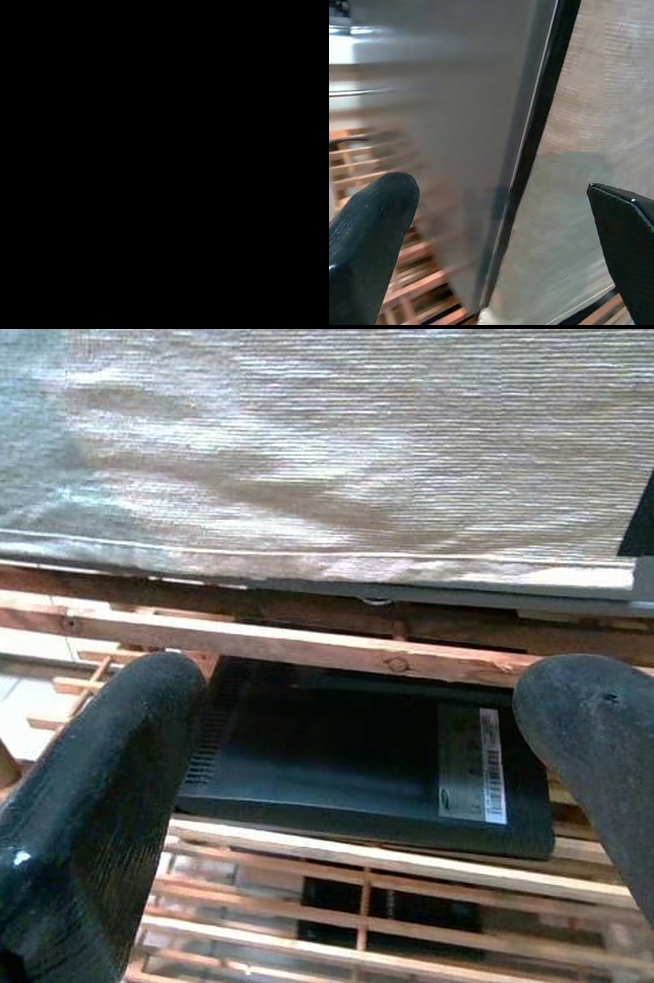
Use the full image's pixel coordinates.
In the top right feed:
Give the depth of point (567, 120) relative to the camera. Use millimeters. 129 mm.
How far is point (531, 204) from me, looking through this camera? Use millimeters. 156 mm.
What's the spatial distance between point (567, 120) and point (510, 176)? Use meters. 0.042 m.
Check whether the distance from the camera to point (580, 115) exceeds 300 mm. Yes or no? No.
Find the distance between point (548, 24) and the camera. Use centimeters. 10.9 cm.
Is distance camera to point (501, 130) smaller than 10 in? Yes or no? Yes.
